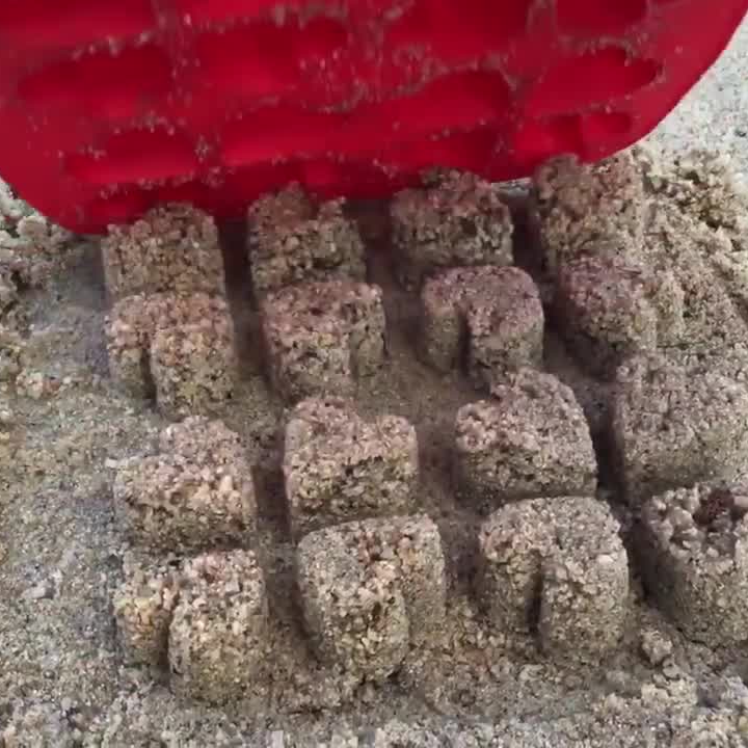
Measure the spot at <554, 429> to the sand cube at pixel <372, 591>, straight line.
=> 5.2 cm
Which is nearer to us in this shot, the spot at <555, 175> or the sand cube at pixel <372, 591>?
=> The sand cube at pixel <372, 591>
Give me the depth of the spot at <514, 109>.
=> 40.2 cm
